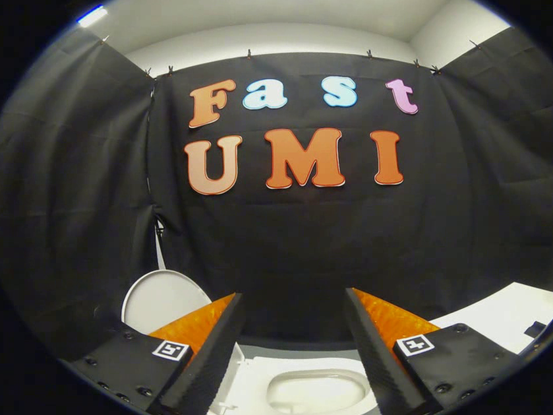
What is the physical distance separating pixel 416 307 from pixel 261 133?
1.45 meters

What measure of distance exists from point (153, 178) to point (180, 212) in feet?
0.93

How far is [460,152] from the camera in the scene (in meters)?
0.91

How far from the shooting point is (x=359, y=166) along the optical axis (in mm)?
993

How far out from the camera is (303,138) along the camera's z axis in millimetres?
1007

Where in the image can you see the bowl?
[314,388]

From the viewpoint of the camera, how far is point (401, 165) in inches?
38.45

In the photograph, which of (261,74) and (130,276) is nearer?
(130,276)

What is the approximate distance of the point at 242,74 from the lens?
40.98 inches

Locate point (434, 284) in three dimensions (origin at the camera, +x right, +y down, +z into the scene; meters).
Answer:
(0.921, 0.530, 0.951)

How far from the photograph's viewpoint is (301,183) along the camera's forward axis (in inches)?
39.96

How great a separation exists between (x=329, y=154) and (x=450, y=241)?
910 millimetres

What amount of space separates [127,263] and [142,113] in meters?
1.01

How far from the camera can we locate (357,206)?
39.48 inches

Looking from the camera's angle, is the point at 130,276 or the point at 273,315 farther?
the point at 273,315

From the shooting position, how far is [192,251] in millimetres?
1163

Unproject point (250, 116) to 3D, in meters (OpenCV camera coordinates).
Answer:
(-0.142, -0.541, 1.030)
